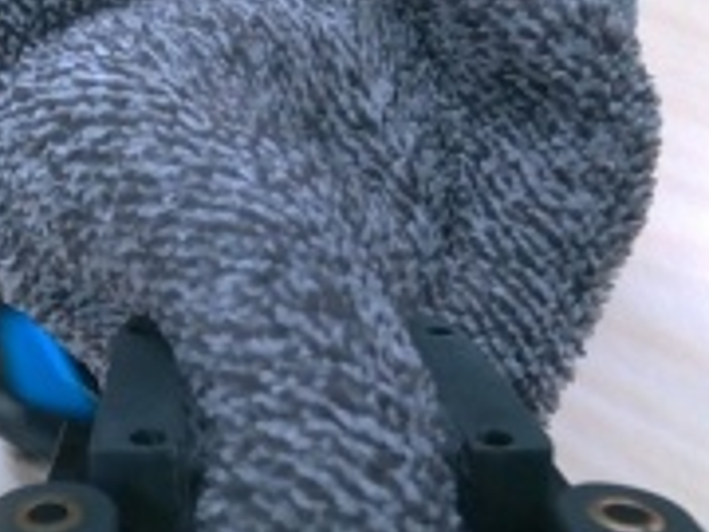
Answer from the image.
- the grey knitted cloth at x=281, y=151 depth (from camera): 0.092 m
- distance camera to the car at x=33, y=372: 0.166 m
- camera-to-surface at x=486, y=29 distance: 0.099 m
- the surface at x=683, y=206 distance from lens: 0.256 m
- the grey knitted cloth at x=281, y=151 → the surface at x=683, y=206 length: 0.191 m
